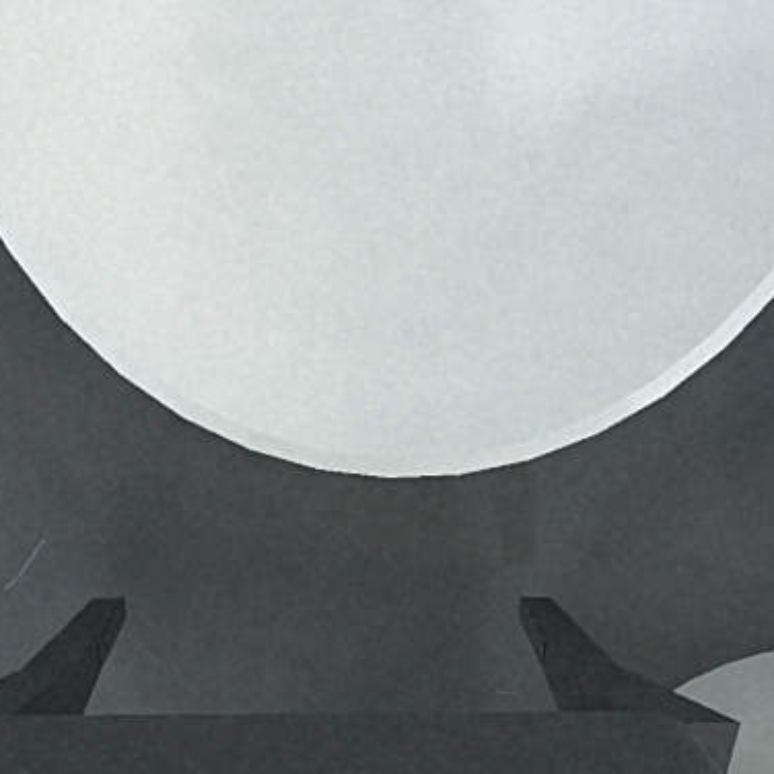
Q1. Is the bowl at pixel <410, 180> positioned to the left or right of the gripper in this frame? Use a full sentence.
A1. To reach the bowl, the hand has to go right.

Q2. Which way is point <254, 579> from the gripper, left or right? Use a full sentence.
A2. Horizontally, point <254, 579> is offset from the gripper to the left.

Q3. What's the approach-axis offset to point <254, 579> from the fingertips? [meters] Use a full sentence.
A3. Along the gripper's pointing direction, point <254, 579> lies ahead of the fingertips by 0.007 meters.

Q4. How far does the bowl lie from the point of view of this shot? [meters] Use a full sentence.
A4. Seen from the camera, the bowl lies at a depth of 0.120 meters.

